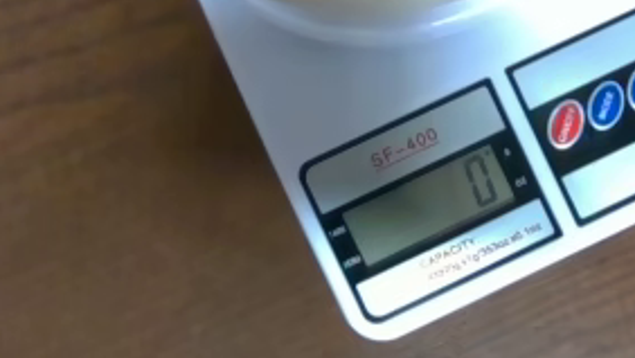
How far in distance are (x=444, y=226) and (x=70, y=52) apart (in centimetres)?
14.7

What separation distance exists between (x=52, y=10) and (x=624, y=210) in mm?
211

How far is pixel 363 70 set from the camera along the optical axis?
23.3 cm

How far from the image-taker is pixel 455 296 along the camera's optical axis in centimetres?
22.6

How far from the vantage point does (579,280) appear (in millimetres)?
235

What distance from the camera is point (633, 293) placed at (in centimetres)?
23.2

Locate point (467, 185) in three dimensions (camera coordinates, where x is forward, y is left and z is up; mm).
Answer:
(227, -48, -2)

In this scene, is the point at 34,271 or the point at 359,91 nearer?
the point at 359,91

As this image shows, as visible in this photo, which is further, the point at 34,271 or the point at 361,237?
the point at 34,271

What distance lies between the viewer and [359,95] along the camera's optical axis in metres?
0.232

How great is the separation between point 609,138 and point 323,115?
0.091 metres

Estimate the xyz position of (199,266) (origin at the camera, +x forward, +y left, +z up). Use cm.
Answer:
(25.3, 3.9, -3.0)

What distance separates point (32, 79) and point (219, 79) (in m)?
0.067

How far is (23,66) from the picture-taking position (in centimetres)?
27.3

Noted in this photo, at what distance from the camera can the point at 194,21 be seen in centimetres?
26.7

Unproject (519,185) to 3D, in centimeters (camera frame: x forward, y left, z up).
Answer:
(22.6, -6.4, -0.2)

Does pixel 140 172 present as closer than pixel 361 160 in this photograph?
No

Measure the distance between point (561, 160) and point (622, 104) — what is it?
0.027m

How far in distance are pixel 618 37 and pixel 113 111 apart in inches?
6.81

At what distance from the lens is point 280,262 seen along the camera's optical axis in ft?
0.820

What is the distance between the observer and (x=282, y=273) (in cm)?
24.9
